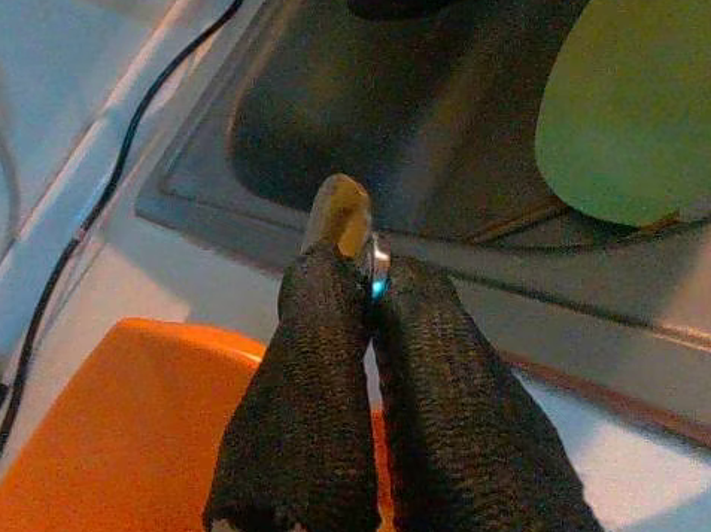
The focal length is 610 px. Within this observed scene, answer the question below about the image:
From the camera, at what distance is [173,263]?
0.341 metres

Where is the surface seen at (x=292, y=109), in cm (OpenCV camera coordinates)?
(-4.3, -10.8, 41.4)

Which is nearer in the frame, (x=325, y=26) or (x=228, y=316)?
(x=228, y=316)

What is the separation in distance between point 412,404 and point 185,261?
0.933ft

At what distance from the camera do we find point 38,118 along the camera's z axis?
0.419 metres

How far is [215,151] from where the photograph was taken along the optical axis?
0.375 metres

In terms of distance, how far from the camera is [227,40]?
0.453 meters

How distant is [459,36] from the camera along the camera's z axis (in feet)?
1.620

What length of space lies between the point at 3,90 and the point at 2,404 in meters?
0.215

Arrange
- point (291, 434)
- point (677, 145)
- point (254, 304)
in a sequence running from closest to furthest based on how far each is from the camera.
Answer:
point (291, 434) < point (254, 304) < point (677, 145)

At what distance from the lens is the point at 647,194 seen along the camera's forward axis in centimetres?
34.5

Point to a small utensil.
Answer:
(340, 209)

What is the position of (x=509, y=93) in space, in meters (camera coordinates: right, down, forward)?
(0.116, -0.131, 0.465)

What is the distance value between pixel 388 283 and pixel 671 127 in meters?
0.315

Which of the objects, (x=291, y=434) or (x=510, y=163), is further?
(x=510, y=163)

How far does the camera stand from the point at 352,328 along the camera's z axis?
0.077 m

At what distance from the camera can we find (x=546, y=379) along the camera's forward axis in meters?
0.168

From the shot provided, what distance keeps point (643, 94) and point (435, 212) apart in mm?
158
